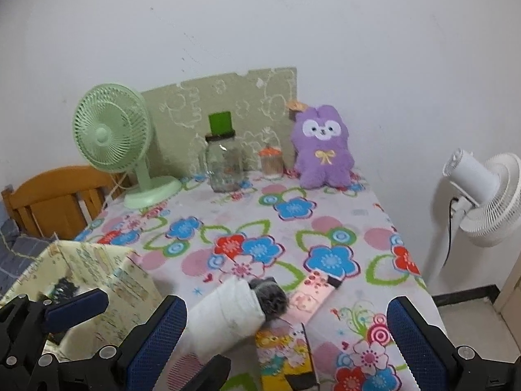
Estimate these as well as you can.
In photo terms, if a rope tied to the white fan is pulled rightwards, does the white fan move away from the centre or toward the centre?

away from the centre

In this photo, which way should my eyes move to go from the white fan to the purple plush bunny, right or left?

left

